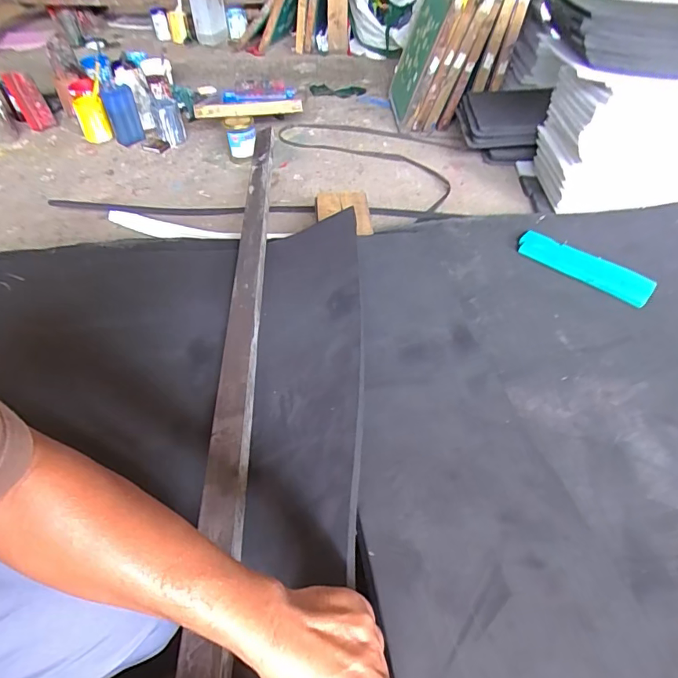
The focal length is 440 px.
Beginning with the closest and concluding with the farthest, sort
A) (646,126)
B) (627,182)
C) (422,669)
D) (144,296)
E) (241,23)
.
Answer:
(422,669)
(144,296)
(646,126)
(627,182)
(241,23)

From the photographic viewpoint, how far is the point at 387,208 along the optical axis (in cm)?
131.2

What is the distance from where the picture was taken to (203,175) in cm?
140.9

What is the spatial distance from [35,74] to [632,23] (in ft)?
6.16

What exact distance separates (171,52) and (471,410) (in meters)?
1.87

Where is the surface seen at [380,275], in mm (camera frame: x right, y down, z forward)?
(82, -127, 879)

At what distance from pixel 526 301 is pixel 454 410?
0.36 meters

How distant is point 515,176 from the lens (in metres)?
1.35

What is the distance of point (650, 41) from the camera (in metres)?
0.88

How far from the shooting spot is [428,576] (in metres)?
0.47

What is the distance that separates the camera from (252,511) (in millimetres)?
585

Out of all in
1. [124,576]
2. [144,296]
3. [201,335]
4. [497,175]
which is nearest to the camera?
[124,576]

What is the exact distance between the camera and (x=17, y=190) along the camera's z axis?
1299mm

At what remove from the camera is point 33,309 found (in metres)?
0.87

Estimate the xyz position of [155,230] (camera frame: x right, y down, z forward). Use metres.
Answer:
(-0.514, -0.305, 1.245)

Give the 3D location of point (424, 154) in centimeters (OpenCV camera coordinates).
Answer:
(28.0, -60.0, 144.9)

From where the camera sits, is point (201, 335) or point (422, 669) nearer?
point (422, 669)

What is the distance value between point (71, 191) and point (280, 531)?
4.058 feet

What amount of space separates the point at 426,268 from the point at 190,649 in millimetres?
758

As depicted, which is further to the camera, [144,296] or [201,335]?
[144,296]

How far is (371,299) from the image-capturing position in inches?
32.26

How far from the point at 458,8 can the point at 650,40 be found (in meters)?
0.53

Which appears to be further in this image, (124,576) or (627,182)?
(627,182)
